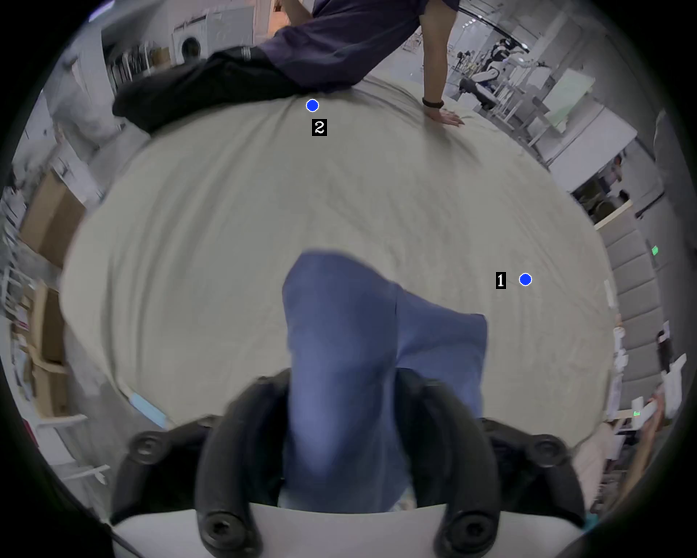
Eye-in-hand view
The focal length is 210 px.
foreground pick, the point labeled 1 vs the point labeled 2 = the point labeled 1
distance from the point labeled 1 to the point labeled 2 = 602 millimeters
